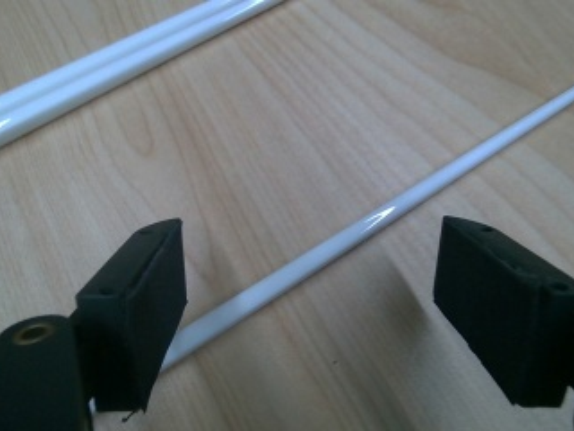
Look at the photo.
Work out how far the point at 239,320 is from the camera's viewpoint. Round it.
0.11 m
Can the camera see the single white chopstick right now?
yes
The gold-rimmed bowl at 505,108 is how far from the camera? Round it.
I don't see any gold-rimmed bowl in this image.
